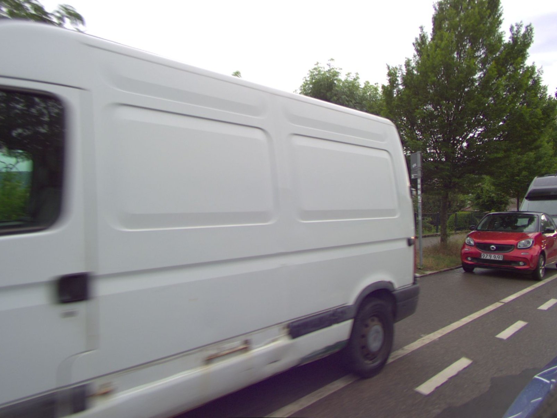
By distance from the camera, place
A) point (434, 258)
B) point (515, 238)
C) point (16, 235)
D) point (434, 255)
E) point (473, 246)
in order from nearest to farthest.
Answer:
point (16, 235)
point (515, 238)
point (473, 246)
point (434, 258)
point (434, 255)

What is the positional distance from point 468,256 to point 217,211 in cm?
850

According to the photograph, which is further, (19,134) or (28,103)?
(28,103)

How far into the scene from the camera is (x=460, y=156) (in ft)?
34.5

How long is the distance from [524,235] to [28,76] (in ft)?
31.1

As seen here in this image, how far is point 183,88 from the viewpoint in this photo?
2.09 metres

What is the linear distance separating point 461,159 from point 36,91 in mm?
11568

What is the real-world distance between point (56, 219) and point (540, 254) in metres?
9.25

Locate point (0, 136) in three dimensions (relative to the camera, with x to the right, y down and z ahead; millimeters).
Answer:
(-1217, -305, 1471)

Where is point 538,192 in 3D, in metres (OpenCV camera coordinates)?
(9.49, -0.57, 12.96)

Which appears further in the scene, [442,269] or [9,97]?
[442,269]

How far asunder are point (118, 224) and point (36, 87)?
711 mm

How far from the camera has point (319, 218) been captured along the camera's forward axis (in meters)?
2.73

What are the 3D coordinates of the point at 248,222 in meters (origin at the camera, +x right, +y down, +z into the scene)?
(-0.20, 0.09, 2.23)

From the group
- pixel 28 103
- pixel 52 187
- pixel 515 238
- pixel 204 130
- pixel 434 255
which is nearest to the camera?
pixel 52 187

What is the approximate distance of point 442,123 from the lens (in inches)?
377

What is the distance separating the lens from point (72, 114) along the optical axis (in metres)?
1.61

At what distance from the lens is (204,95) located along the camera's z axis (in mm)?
2192

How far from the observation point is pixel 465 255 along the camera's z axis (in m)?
8.82

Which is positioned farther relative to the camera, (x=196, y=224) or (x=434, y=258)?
(x=434, y=258)

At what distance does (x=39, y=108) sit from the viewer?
1.66 meters

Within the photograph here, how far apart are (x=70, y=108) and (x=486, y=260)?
30.2 feet

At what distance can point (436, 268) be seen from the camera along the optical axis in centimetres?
892
